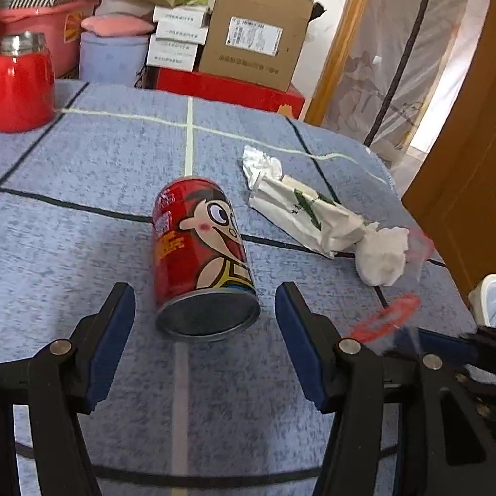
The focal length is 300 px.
[request] If the red cartoon can at <200, 253> and the metal lid at <22, 43> were both pushed rightward across the camera's view, which of the metal lid at <22, 43> or the red cartoon can at <200, 253> would be in the lead?
[reply] the red cartoon can
[request] In a mirror-image copy of the picture, is the red cartoon can at <200, 253> farther left than the metal lid at <22, 43>?
[reply] yes
[request] Taking the top-left corner as the origin, which would have the minimum y pixel coordinate, the red cartoon can at <200, 253> or the metal lid at <22, 43>?
[reply] the metal lid
[request] Turn the image upside down: which of the red cartoon can at <200, 253> or the metal lid at <22, 43> would now appear lower?
[reply] the metal lid
